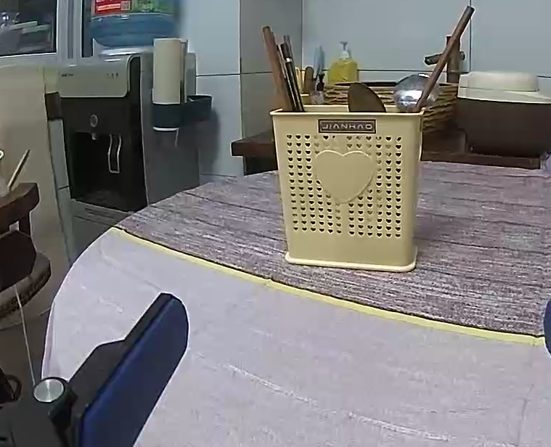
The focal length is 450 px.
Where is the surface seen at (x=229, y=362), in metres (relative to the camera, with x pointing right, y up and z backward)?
(-0.036, -0.100, -0.312)

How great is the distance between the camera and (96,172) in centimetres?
122.9

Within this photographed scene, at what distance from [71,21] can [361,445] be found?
143.6cm

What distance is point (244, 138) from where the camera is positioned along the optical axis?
127.5cm

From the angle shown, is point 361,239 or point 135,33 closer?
point 361,239

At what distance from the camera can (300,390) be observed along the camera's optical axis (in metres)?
0.279

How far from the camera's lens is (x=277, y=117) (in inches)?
16.19

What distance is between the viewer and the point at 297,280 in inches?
16.81

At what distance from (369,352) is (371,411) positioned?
0.209 ft

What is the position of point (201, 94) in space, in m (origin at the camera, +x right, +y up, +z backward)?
(-0.230, 0.375, -1.287)

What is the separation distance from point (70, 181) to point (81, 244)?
200mm

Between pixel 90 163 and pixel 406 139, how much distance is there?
1087 mm

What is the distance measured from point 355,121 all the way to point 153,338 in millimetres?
325

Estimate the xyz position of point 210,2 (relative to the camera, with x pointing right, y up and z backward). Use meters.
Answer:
(-0.213, 0.628, -1.180)

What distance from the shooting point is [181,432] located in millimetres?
246

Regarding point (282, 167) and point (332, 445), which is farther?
point (282, 167)

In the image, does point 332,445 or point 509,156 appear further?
point 509,156

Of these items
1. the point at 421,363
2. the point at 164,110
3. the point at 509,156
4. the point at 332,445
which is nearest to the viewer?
the point at 332,445

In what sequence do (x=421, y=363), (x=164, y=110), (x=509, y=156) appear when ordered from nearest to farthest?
(x=421, y=363) < (x=509, y=156) < (x=164, y=110)

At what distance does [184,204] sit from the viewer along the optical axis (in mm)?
670

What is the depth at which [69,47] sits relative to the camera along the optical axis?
1.241 m

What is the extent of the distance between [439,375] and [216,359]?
0.156 meters

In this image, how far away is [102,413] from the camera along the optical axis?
0.075 m
